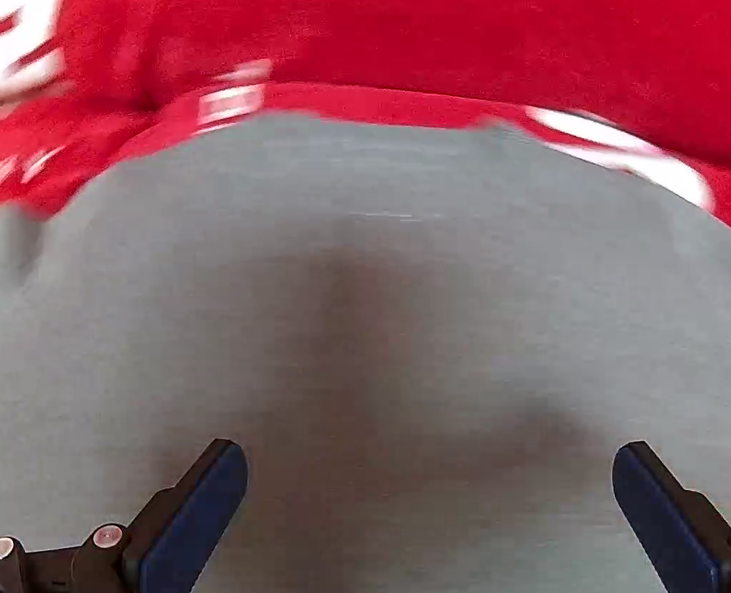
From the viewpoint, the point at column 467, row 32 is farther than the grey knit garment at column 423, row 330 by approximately 60 mm.
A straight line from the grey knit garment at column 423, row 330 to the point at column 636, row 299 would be 98 mm long.
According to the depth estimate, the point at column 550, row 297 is 171 mm from the camera.
